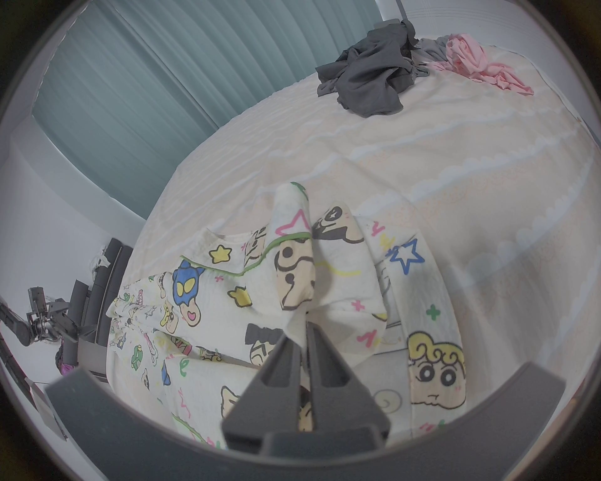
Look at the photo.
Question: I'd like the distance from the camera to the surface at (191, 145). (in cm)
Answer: 122.0 cm or so.

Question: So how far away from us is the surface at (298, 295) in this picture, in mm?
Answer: That's 72 mm.

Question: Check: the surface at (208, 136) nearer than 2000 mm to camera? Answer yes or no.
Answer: yes

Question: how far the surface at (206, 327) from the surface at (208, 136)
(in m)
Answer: I'd say 1.680 m.

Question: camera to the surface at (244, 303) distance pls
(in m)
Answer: It's 0.104 m away.

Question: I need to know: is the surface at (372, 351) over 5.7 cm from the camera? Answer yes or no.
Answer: yes

